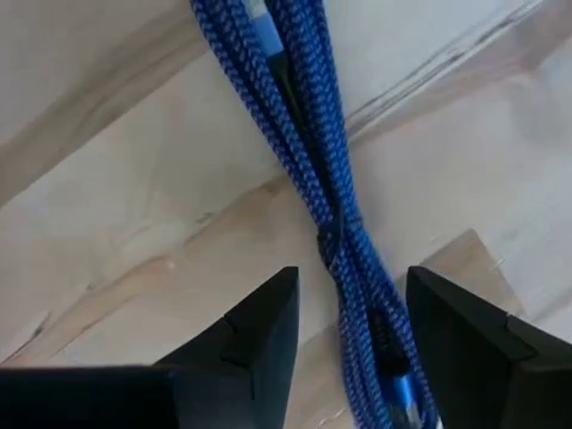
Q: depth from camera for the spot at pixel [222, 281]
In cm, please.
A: around 12.3 centimeters
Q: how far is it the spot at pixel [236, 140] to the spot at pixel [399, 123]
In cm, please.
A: around 4.9 centimeters
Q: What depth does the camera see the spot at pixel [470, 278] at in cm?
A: around 12.2 centimeters
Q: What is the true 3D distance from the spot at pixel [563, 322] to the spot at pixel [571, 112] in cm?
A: around 7.1 centimeters
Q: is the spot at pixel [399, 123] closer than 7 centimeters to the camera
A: no
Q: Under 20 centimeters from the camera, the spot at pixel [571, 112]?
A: yes
